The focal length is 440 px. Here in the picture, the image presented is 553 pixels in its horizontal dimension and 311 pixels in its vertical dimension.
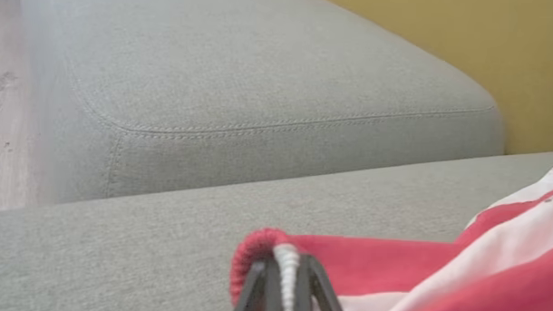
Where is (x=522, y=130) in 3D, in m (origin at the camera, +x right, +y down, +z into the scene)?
(0.353, -0.036, 0.641)

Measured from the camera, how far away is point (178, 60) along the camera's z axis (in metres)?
0.482

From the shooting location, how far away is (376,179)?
29.9cm

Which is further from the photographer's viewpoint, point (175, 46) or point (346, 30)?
point (346, 30)

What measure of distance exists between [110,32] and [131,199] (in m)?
0.367

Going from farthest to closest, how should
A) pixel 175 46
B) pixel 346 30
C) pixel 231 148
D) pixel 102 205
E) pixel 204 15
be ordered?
pixel 346 30 > pixel 204 15 > pixel 175 46 > pixel 231 148 > pixel 102 205

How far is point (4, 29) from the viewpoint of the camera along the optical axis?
161.0 cm

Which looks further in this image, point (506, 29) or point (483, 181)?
point (506, 29)

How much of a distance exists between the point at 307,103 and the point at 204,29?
184 millimetres

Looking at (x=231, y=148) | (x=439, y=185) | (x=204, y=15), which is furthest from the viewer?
(x=204, y=15)

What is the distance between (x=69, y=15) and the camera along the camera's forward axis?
0.621 meters

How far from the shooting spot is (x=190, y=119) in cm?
41.6

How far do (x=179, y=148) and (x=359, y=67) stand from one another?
0.259m

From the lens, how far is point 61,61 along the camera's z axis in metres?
0.513

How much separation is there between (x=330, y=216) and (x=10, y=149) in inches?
36.48

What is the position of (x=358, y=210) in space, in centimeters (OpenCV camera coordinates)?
(4.6, 3.1, 24.8)

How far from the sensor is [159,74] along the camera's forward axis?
45.5 cm

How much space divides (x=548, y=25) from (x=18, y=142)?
1004 millimetres

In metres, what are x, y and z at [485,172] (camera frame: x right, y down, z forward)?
(0.159, 0.013, 0.336)

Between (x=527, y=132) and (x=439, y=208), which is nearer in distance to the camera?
(x=439, y=208)

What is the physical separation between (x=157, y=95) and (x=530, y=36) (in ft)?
1.696

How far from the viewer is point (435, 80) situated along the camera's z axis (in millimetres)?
589

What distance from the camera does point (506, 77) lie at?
663 millimetres
